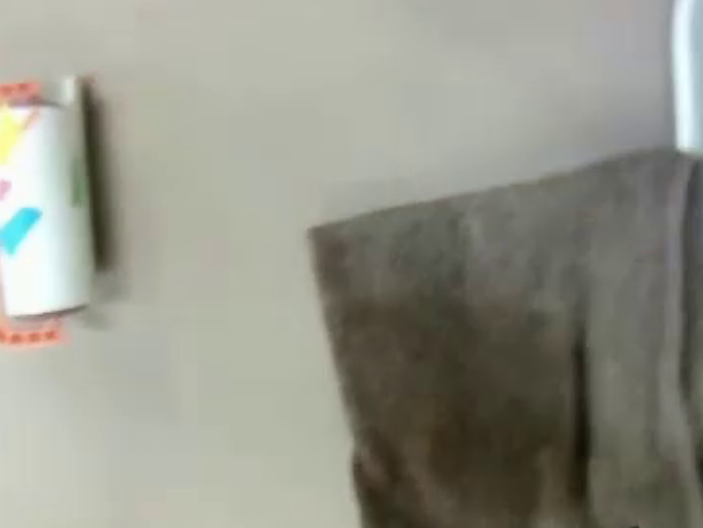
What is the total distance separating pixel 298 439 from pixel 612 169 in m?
0.179

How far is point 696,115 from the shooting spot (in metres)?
0.202

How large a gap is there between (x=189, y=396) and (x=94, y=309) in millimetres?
79

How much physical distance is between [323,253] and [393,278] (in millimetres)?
32

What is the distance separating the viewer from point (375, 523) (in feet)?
0.886

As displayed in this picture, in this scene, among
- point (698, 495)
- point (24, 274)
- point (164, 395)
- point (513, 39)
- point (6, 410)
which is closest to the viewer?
point (698, 495)

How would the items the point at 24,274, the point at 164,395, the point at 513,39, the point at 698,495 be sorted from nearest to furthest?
the point at 698,495 → the point at 513,39 → the point at 24,274 → the point at 164,395

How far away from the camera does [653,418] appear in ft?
0.697

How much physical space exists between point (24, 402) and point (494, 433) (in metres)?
0.308

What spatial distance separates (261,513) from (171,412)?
0.229 feet

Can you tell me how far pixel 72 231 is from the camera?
1.073 ft

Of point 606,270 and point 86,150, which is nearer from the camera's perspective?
point 606,270

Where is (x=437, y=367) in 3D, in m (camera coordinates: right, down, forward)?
(0.032, 0.038, 0.257)

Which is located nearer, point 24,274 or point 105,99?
point 24,274

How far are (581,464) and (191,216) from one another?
0.206 m

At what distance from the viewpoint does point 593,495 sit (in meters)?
0.227

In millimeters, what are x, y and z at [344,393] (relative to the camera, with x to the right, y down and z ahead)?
(-2, 51, 279)

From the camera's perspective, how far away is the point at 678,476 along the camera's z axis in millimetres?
207

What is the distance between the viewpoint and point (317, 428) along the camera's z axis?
1.000 ft

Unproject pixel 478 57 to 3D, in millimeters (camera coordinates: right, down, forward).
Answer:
(48, -78, 258)

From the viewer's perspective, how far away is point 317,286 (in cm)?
28.4

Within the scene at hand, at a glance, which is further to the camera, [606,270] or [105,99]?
[105,99]

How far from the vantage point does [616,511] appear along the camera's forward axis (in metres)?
0.221
